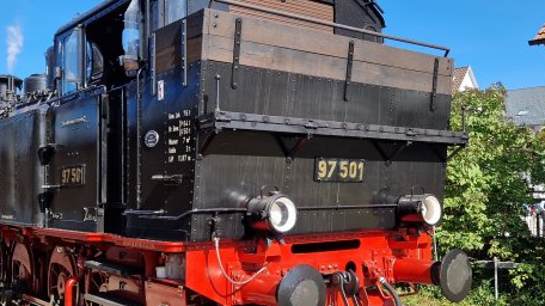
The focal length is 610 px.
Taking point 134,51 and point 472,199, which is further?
point 472,199

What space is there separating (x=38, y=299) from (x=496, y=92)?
29.8 ft

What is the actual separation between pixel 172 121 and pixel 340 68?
4.91 ft

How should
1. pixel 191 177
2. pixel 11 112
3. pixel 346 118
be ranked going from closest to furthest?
pixel 191 177
pixel 346 118
pixel 11 112

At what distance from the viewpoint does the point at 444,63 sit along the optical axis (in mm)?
6054

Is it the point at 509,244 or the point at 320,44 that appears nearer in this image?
the point at 320,44

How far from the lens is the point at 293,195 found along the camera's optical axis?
5002 mm

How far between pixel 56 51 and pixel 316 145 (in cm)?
348

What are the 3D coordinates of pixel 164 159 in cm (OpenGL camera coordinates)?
(-84, -5, -471)

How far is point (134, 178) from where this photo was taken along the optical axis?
5.15 metres

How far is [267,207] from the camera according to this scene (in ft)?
14.7

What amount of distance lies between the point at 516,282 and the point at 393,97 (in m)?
5.64

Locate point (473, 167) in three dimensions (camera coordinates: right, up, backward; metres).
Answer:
(3.37, -0.25, -10.45)

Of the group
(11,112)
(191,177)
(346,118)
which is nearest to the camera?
(191,177)

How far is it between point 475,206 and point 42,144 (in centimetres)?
719

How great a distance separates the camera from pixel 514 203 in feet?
34.7

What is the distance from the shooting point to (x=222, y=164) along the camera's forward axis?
4.50 meters

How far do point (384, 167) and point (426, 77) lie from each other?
0.98 meters

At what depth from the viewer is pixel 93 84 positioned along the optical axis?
19.5 ft

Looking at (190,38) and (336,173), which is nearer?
(190,38)

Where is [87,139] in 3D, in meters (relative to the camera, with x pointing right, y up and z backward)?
(-1.74, 0.13, -5.64)

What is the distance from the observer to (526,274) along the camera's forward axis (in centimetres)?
1008

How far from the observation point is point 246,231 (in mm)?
4754
